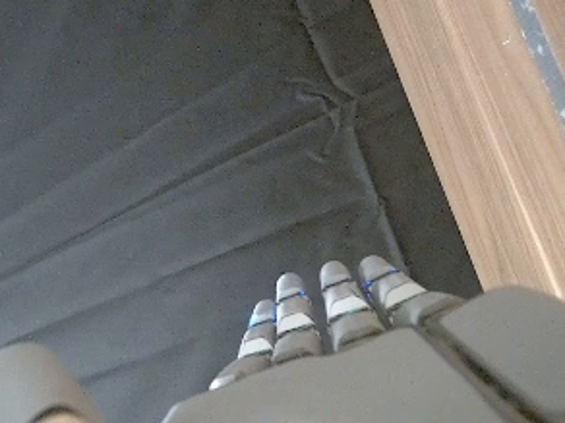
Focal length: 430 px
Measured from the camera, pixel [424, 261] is 51.7 centimetres away.
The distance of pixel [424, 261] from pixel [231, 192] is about 24.3 centimetres.
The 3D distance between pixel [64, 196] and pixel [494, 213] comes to 53.4 centimetres.
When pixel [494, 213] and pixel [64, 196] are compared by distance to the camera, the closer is pixel [494, 213].
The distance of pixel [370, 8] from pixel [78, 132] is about 41.9 centimetres.
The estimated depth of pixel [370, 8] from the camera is 57.0 centimetres.
